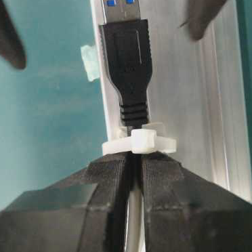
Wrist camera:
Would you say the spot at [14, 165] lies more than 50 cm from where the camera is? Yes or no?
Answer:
no
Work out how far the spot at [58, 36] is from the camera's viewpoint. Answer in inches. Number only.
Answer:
8.5
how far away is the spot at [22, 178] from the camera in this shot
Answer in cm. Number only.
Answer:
22.1
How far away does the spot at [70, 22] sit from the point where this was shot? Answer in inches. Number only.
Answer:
8.4
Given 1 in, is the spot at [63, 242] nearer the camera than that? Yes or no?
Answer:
no
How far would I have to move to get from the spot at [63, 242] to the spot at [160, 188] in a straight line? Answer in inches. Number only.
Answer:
1.4
